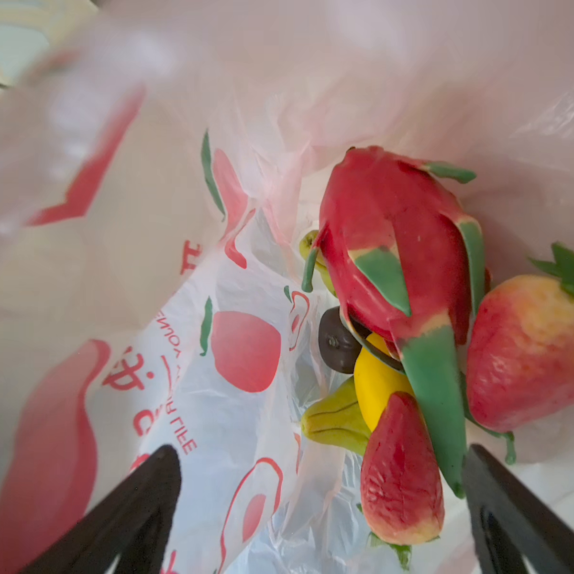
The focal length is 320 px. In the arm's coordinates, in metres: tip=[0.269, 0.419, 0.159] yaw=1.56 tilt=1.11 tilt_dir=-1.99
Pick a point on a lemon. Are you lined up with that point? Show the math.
Lemon: pixel (377, 385)
Going straight down, the gripper lands at: (507, 390)
Error right in the image ≈ -0.094 m
Error up in the image ≈ -0.034 m
Image right, in the arm's axes = (cos(yaw), sin(yaw)) = (cos(1.56), sin(1.56)) = (0.011, 1.000)
Image up, in the arm's axes = (-sin(yaw), cos(yaw)) = (-1.000, 0.011)
Move = error right * image right + error up * image up = -0.094 * (0.011, 1.000) + (-0.034) * (-1.000, 0.011) = (0.033, -0.094) m
Goal = tip + move = (0.269, 0.419) + (0.033, -0.094) = (0.302, 0.325) m
Distance to move = sqrt(0.033^2 + (-0.094)^2) = 0.100 m
Lined up (within 0.02 m)? 0.100 >= 0.02, so no
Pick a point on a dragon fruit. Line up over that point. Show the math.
Dragon fruit: pixel (392, 238)
Going straight down, the gripper lands at: (507, 390)
Error right in the image ≈ -0.050 m
Error up in the image ≈ 0.062 m
Image right, in the arm's axes = (cos(yaw), sin(yaw)) = (cos(1.56), sin(1.56)) = (0.011, 1.000)
Image up, in the arm's axes = (-sin(yaw), cos(yaw)) = (-1.000, 0.011)
Move = error right * image right + error up * image up = -0.050 * (0.011, 1.000) + 0.062 * (-1.000, 0.011) = (-0.063, -0.049) m
Goal = tip + move = (0.269, 0.419) + (-0.063, -0.049) = (0.206, 0.370) m
Distance to move = sqrt((-0.063)^2 + (-0.049)^2) = 0.080 m
Already lined up (within 0.02 m)? 0.080 >= 0.02, so no
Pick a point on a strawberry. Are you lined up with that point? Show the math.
Strawberry: pixel (546, 348)
Going straight down, the gripper lands at: (507, 390)
Error right in the image ≈ 0.014 m
Error up in the image ≈ 0.021 m
Image right, in the arm's axes = (cos(yaw), sin(yaw)) = (cos(1.56), sin(1.56)) = (0.011, 1.000)
Image up, in the arm's axes = (-sin(yaw), cos(yaw)) = (-1.000, 0.011)
Move = error right * image right + error up * image up = 0.014 * (0.011, 1.000) + 0.021 * (-1.000, 0.011) = (-0.021, 0.014) m
Goal = tip + move = (0.269, 0.419) + (-0.021, 0.014) = (0.248, 0.433) m
Distance to move = sqrt((-0.021)^2 + 0.014^2) = 0.025 m
Lined up (within 0.02 m)? 0.025 >= 0.02, so no
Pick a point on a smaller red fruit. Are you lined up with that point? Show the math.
Smaller red fruit: pixel (402, 477)
Going straight down, the gripper lands at: (507, 390)
Error right in the image ≈ -0.037 m
Error up in the image ≈ -0.053 m
Image right, in the arm's axes = (cos(yaw), sin(yaw)) = (cos(1.56), sin(1.56)) = (0.011, 1.000)
Image up, in the arm's axes = (-sin(yaw), cos(yaw)) = (-1.000, 0.011)
Move = error right * image right + error up * image up = -0.037 * (0.011, 1.000) + (-0.053) * (-1.000, 0.011) = (0.053, -0.038) m
Goal = tip + move = (0.269, 0.419) + (0.053, -0.038) = (0.322, 0.381) m
Distance to move = sqrt(0.053^2 + (-0.038)^2) = 0.065 m
Lined up (within 0.02 m)? 0.065 >= 0.02, so no
